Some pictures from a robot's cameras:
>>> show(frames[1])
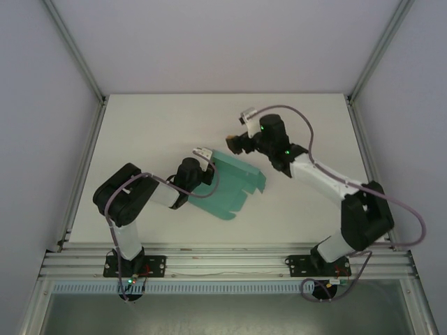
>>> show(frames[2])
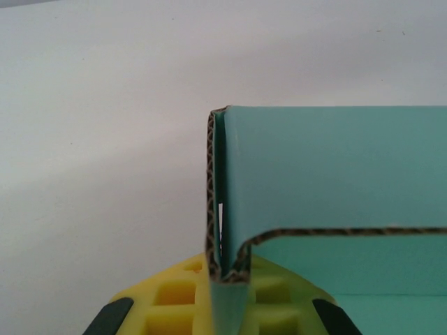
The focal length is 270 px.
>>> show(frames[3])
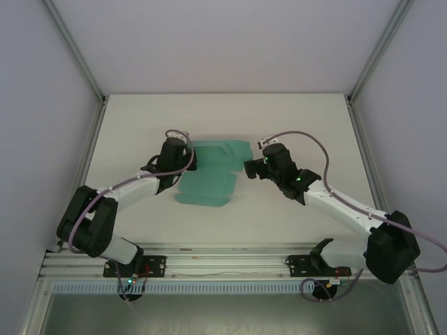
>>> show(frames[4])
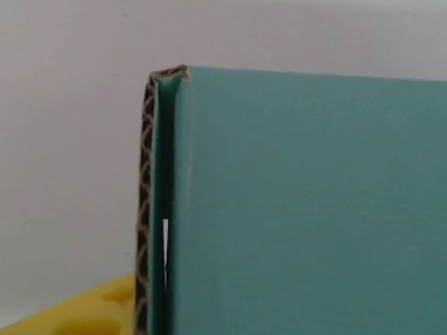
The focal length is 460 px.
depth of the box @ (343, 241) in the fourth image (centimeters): 5.7
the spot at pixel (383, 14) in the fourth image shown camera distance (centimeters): 29.9
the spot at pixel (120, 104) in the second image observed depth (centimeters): 21.9
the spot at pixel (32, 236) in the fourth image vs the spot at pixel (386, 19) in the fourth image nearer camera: spot at pixel (32, 236) in the fourth image
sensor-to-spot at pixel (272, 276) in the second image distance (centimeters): 7.4
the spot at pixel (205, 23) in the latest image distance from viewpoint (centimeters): 24.3
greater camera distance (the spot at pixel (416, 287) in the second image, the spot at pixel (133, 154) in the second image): spot at pixel (133, 154) in the second image
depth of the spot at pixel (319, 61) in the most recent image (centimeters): 26.5
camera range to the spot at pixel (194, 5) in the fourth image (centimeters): 24.4
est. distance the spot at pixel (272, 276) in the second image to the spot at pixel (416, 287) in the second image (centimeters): 8.9
